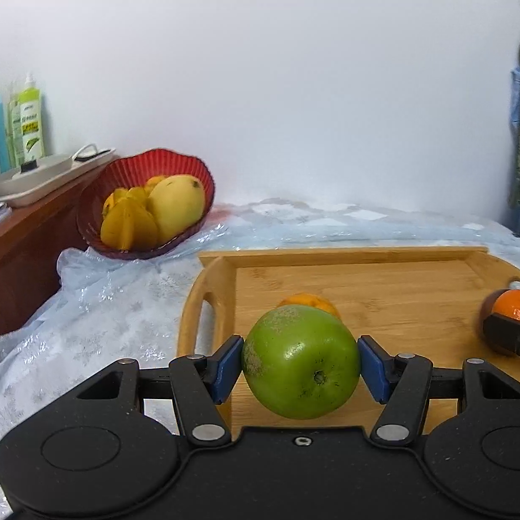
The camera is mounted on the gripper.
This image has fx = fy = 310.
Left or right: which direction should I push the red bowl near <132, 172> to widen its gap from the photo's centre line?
left
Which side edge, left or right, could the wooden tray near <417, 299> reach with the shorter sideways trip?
right
